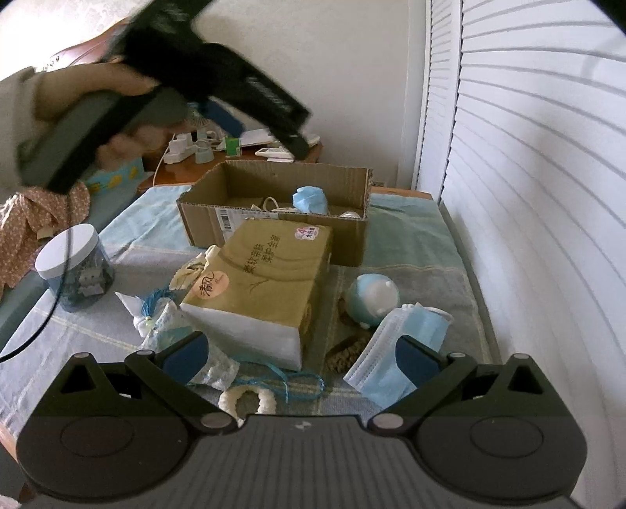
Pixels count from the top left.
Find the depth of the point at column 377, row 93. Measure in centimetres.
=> I'd say 81.6 centimeters.
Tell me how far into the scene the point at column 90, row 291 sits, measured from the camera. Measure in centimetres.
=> It's about 29.9 centimeters away.
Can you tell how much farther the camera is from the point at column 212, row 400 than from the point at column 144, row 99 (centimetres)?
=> 7.3 centimeters farther.
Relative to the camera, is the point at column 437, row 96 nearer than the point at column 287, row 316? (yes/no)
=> no
